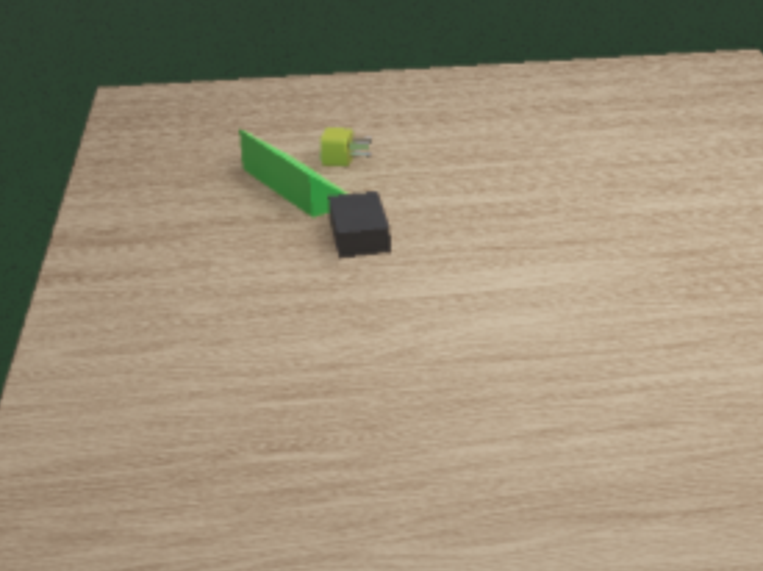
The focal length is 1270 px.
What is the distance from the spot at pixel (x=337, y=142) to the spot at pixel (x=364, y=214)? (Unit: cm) About 14.0cm
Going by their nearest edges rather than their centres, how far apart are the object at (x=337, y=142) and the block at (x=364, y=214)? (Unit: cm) About 9.6cm
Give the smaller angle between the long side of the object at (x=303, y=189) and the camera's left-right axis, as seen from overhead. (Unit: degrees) About 56°
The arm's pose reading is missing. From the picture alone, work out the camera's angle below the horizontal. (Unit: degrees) About 31°
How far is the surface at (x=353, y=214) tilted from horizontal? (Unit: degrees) About 0°
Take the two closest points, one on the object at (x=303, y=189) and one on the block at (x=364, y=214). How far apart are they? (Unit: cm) About 1.3cm
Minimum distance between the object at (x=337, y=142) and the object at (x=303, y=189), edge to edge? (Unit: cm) About 1.0cm
